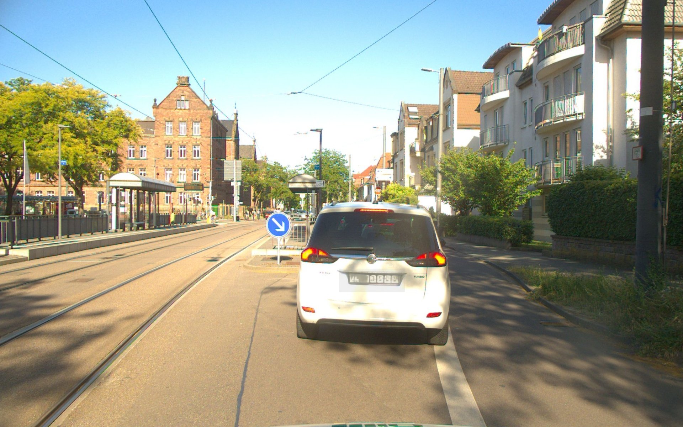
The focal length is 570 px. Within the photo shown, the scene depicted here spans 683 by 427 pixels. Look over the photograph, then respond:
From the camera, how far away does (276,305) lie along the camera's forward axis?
9.31m

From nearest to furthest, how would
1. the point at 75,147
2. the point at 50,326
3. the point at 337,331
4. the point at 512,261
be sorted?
the point at 337,331
the point at 50,326
the point at 512,261
the point at 75,147

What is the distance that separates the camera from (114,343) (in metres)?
6.69

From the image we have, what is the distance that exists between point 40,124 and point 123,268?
4437 centimetres

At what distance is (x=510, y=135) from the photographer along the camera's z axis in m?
35.1

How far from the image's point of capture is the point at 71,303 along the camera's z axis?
950cm

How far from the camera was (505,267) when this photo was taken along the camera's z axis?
1613 cm

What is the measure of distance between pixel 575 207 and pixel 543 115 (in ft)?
39.7

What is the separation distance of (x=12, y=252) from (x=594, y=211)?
17.0 meters

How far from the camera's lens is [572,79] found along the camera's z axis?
26997 mm

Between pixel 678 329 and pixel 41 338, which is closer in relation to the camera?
pixel 678 329

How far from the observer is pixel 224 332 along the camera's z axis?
728 cm

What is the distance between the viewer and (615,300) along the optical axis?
27.5 feet

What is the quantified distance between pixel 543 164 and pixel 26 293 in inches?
936

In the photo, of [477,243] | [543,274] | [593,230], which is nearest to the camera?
[543,274]

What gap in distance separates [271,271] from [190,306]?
17.1ft

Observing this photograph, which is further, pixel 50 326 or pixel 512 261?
pixel 512 261

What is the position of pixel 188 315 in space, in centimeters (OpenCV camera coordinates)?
(-233, 147, 840)

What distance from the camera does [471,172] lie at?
3062 centimetres

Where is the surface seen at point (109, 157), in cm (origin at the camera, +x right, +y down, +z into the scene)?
(-2413, -507, 5832)

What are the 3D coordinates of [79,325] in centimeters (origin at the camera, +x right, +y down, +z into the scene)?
(-360, 148, 773)

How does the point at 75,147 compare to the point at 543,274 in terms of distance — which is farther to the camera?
the point at 75,147

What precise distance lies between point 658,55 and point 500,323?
4528mm
